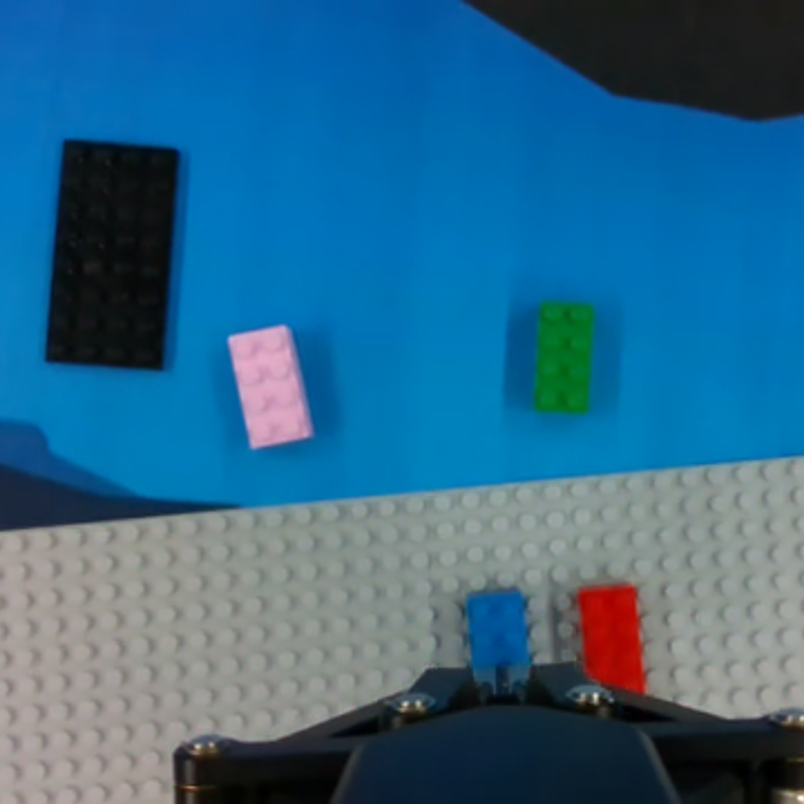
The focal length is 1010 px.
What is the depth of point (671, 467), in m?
0.292
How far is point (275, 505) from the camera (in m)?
0.288
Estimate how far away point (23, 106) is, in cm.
28.8
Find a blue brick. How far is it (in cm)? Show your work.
Position in the image: (494, 606)
Edge pixels: (471, 632), (526, 628)
Size in pixels = √((526 − 471)² + (632 − 628)²) = 55 px
True size ≈ 1.5 cm
Depth = focal length × true size ÷ size in pixels = 1010 × 1.5 ÷ 55 = 27.5 cm
